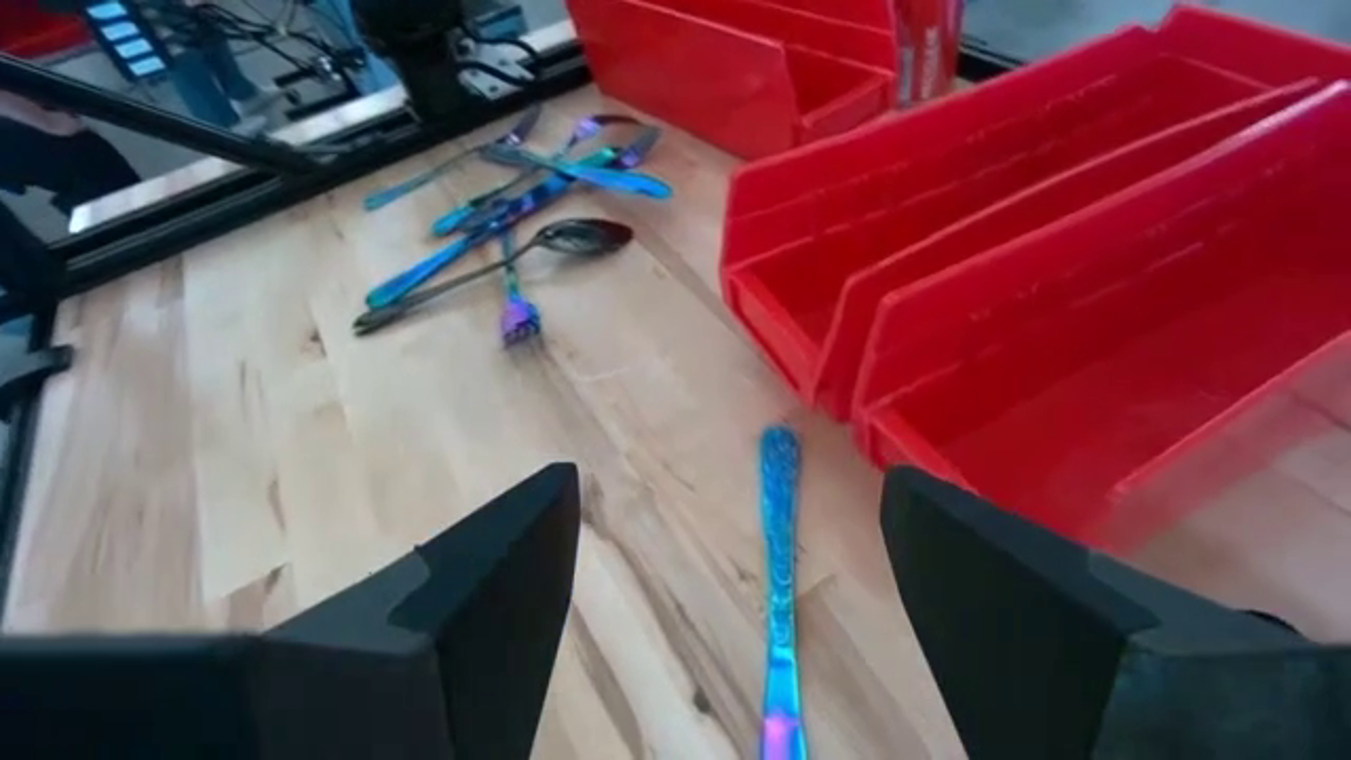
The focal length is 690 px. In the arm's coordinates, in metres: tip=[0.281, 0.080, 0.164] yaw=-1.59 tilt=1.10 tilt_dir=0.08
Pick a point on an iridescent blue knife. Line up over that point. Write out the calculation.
Iridescent blue knife: at (782, 454)
Where the gripper would land: below the picture
Offset right in the picture ≈ 0.006 m
Offset up in the picture ≈ 0.137 m
Picture right, in the arm's axes = (cos(yaw), sin(yaw)) = (cos(-1.59), sin(-1.59)) = (-0.019, -1.000)
Picture up, in the arm's axes = (-sin(yaw), cos(yaw)) = (1.000, -0.019)
Move = offset right · picture right + offset up · picture up = 0.006 · (-0.019, -1.000) + 0.137 · (1.000, -0.019) = (0.137, -0.009) m
Target = tip + move = (0.281, 0.080) + (0.137, -0.009) = (0.418, 0.071) m
Distance to move = √(0.137² + (-0.009)²) = 0.137 m
Lined up before the move (within 0.02 m)? 0.137 ≥ 0.02, so no
